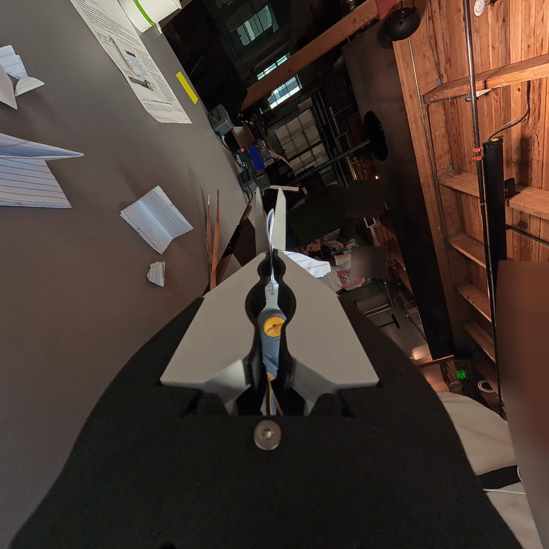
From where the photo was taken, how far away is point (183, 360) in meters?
0.071

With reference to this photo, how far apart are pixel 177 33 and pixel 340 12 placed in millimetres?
3671

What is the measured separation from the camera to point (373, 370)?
67 millimetres

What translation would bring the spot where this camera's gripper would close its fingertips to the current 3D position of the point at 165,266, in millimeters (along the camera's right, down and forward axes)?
(-142, 4, 150)

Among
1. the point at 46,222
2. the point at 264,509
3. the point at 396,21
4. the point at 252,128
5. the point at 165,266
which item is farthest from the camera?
the point at 252,128

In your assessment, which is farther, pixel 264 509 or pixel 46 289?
pixel 46 289

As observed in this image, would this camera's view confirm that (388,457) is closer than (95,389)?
Yes

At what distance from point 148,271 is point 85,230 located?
0.072 m

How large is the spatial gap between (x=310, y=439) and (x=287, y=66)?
4354 mm

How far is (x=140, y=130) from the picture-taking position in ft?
1.240

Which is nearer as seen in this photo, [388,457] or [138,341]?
[388,457]

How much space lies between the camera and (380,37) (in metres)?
3.073

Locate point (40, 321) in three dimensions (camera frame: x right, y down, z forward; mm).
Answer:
(-166, 33, 164)

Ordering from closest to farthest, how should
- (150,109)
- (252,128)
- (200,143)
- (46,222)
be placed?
1. (46,222)
2. (150,109)
3. (200,143)
4. (252,128)

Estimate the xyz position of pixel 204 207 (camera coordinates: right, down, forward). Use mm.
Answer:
(-144, -138, 475)

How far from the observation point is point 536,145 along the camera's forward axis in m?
2.374

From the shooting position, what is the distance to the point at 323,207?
1.745 m

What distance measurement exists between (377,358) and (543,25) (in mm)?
3544

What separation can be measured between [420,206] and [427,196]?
0.189 m

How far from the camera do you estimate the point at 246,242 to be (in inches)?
24.43

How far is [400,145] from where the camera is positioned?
146.72 inches

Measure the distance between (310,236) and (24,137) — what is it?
1.754 metres

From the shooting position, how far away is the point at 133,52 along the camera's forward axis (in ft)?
1.529

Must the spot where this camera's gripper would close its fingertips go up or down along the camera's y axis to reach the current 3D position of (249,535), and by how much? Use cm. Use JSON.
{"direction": "down", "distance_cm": 5.7}

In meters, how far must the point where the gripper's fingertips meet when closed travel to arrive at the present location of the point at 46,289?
0.175

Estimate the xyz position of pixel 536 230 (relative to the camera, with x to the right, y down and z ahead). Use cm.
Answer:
(319.0, -53.8, 280.4)

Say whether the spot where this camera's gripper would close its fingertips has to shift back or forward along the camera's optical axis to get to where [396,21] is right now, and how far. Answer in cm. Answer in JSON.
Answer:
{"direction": "forward", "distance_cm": 263.8}
